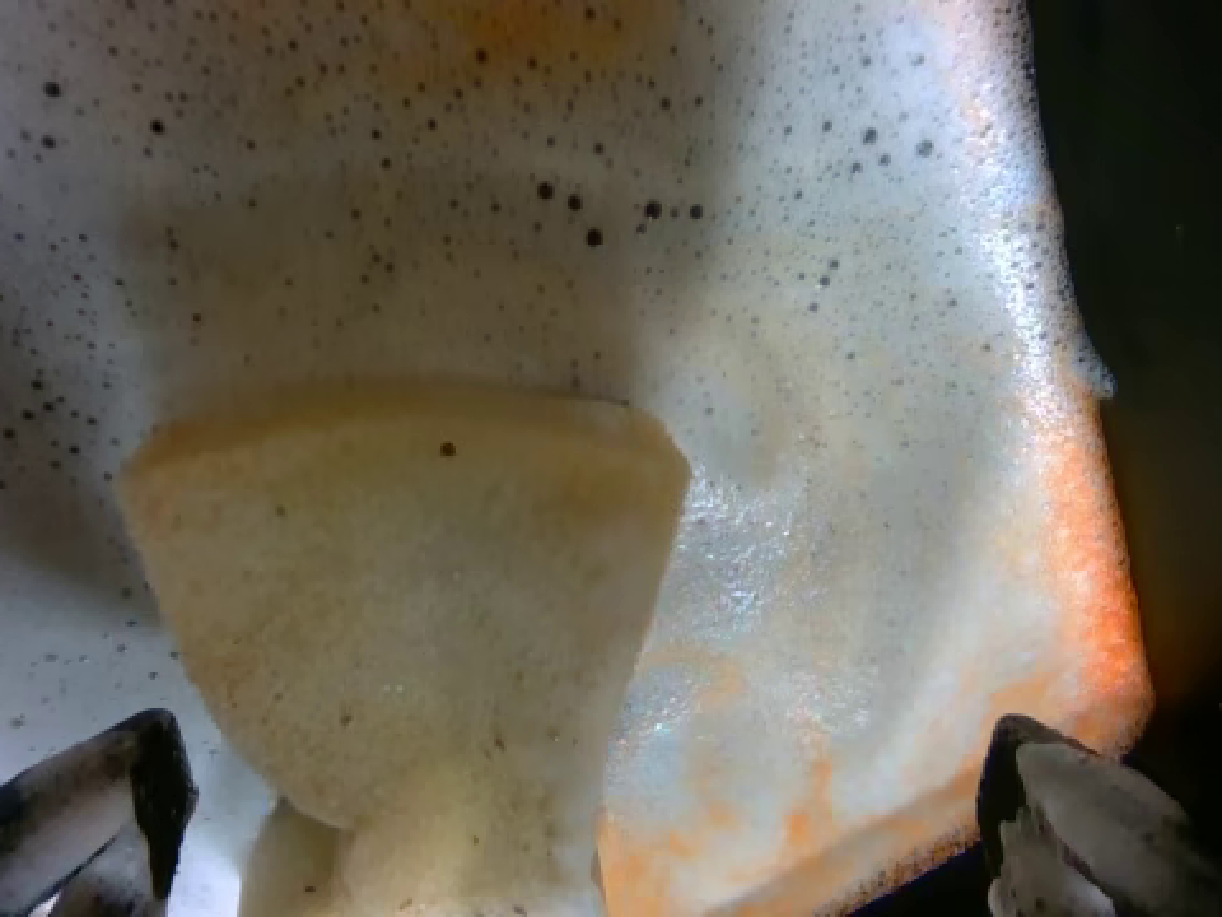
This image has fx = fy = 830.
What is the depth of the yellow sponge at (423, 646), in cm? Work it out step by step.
Actual span ~ 4.8 cm
Endpoints: (176, 646), (640, 646)
Span in pixels = 640 - 176 = 464 px
Distance = focal length * actual span / span in pixels = 830 * 4.8 / 464 = 8.6 cm
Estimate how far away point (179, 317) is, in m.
0.09
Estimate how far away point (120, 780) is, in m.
0.08
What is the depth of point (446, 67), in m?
0.08
